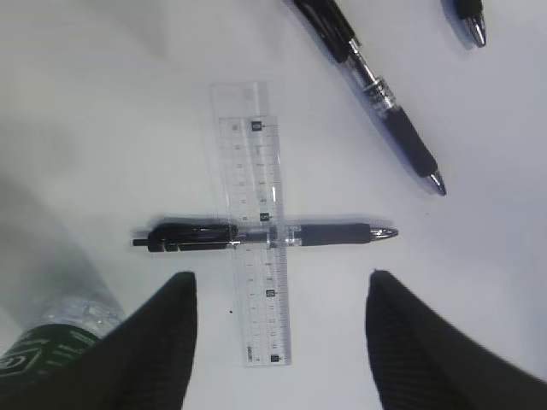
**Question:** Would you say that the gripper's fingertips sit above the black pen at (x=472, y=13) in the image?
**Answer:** No.

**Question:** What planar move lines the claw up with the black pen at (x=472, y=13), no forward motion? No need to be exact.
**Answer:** That's 89 mm right and 79 mm up.

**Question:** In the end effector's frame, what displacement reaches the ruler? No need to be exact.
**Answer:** Looks like 16 mm left, 18 mm up and 118 mm forward.

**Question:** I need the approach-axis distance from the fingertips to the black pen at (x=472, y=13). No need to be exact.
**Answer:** Something like 114 mm.

